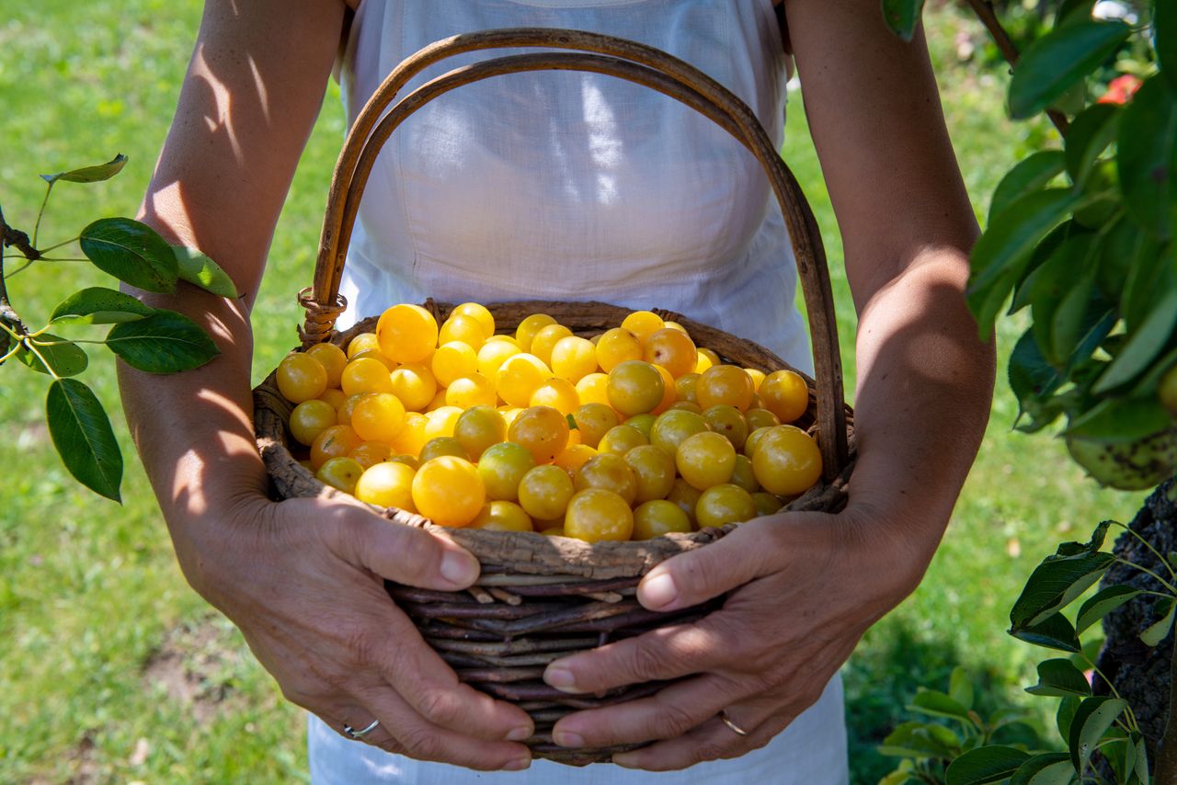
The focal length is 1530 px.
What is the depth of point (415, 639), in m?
0.590
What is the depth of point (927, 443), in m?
0.641
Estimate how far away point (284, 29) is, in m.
0.742
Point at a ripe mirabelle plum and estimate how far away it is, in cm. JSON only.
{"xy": [598, 517], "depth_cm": 60.4}
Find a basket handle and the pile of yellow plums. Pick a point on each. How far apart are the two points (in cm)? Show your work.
Basket handle: at (610, 65), depth: about 65.9 cm
Pile of yellow plums: at (550, 425), depth: about 66.5 cm
Difference in the image plane: about 15.7 cm
Depth difference = 66.5 - 65.9 = 0.6 cm
Straight-line distance = sqrt(difference in the image plane^2 + depth difference^2) = sqrt(15.7^2 + 0.6^2) = 15.7 cm
